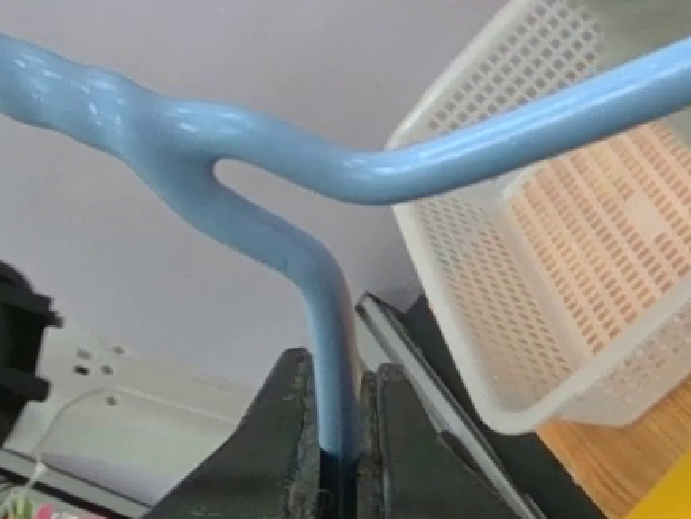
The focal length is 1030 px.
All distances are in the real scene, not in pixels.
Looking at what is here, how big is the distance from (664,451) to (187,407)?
29.2cm

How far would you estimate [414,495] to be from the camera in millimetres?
91

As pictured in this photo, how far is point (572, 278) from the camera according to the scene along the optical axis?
75.9cm

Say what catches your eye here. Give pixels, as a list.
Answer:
- hanger (306, 180)

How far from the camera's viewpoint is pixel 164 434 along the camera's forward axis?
560 millimetres

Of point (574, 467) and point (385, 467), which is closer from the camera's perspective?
point (385, 467)

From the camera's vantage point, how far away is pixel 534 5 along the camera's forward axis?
0.798 meters

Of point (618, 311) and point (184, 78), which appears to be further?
point (184, 78)

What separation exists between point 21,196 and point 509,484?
1.460ft

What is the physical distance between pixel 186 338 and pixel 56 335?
386mm

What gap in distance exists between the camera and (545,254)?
79.9cm

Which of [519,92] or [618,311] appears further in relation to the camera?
[519,92]

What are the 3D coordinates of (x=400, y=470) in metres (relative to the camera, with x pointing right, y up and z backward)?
(0.005, -0.020, -0.098)

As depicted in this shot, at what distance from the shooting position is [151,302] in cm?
90.5

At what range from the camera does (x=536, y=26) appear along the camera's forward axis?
0.807 meters

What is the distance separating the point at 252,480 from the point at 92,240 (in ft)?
2.606

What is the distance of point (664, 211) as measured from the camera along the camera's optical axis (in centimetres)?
71.8

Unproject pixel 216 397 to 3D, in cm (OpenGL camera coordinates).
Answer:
(-7.3, -7.8, -58.2)
